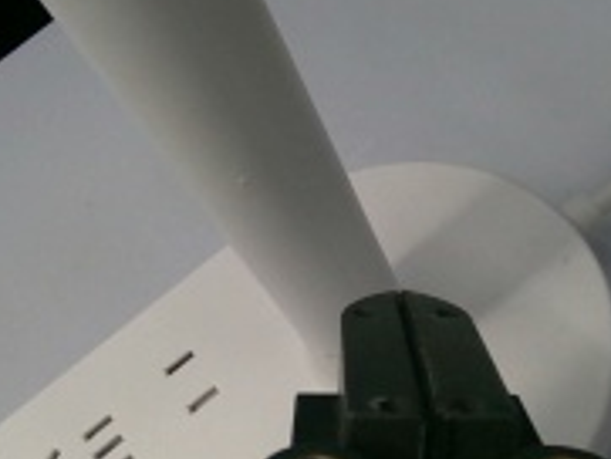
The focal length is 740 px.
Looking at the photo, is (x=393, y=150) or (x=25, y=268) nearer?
(x=393, y=150)

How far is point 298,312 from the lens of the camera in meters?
0.11

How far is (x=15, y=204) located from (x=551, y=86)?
197mm

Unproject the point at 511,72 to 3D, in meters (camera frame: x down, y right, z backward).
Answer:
(-0.049, 0.065, -0.233)

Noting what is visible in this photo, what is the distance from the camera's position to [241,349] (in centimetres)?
16.8

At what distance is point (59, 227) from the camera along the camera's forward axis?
0.27m

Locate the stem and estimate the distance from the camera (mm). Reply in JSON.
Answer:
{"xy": [200, 79], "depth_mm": 88}

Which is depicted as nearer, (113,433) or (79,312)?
(113,433)

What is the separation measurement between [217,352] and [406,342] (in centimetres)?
9.0

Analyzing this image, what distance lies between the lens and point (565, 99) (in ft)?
0.72

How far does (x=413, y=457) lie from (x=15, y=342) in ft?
0.66

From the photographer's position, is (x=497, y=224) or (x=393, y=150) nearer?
(x=497, y=224)

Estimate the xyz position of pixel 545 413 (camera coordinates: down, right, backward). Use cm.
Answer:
(3.5, 4.5, -13.5)

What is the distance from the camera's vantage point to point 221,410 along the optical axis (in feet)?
0.53

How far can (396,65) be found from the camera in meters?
0.25

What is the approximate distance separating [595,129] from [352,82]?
0.08 m

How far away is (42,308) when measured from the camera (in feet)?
0.80

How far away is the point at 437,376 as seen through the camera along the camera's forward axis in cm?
7.7
